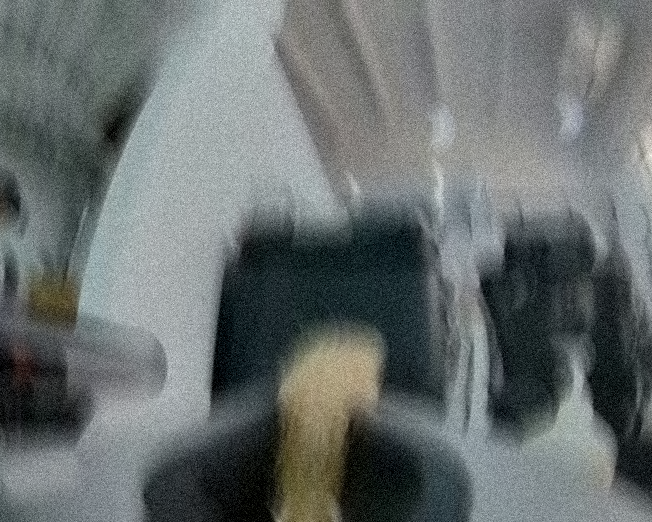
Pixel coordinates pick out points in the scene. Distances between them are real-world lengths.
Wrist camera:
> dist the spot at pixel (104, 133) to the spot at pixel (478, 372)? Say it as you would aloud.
three hundred forty-seven centimetres
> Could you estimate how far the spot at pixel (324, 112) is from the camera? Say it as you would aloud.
five hundred fourteen centimetres
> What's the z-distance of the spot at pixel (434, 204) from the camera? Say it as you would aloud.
five hundred sixty-four centimetres
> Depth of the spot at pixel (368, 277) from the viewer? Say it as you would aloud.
fifty-five centimetres
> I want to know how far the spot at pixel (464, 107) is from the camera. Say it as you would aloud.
four hundred forty centimetres
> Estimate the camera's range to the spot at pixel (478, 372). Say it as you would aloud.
twenty-three centimetres
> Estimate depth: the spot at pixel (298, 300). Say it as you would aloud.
fifty-seven centimetres
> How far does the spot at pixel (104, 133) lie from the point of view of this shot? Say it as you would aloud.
two hundred five centimetres
